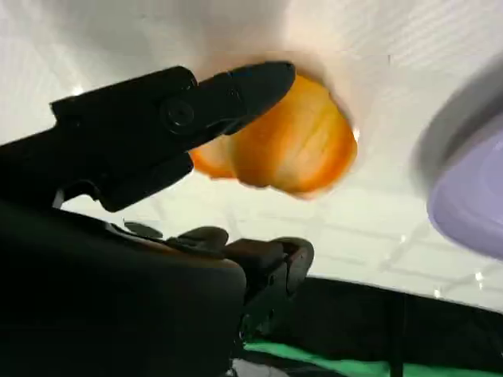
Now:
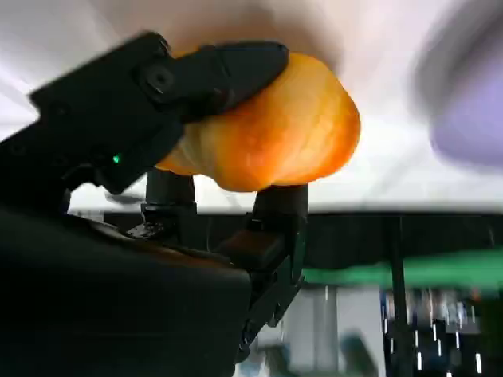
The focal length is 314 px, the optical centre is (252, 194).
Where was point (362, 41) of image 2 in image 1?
[373, 124]
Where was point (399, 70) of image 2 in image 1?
[403, 154]
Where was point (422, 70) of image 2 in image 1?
[422, 158]
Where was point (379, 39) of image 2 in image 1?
[387, 125]
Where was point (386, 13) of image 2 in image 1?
[393, 106]
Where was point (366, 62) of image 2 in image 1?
[376, 142]
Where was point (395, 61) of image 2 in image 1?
[400, 146]
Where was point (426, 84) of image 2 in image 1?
[425, 171]
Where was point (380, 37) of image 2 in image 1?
[388, 123]
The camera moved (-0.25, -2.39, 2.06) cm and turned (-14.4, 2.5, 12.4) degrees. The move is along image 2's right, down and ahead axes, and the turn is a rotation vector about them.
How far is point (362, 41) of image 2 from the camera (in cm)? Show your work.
Match in image 1: (373, 124)
Lens distortion: small
With the camera's turn undone = (373, 124) rotated by (14.4, -2.5, -12.4) degrees = (341, 10)
Shift in y = 10 − 41 = -31 px
Pixels from centre = 10 − 194 = -184 px
Depth = (focal length × move down − pixels from centre × move ahead) / shift = (314 × (-2.39) − (-184) × 2.06) / (-31) = (-750.46 − (-379.04)) / (-31) = -371.42 / (-31) = 12.0 cm
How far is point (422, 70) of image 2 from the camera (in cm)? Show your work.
Match in image 1: (422, 158)
Lens distortion: small
With the camera's turn undone = (422, 158) rotated by (14.4, -2.5, -12.4) degrees = (396, 39)
Shift in y = 39 − 70 = -31 px
Pixels from centre = 39 − 194 = -155 px
Depth = (focal length × move down − pixels from centre × move ahead) / shift = (314 × (-2.39) − (-155) × 2.06) / (-31) = (-750.46 − (-319.3)) / (-31) = -431.16 / (-31) = 13.9 cm
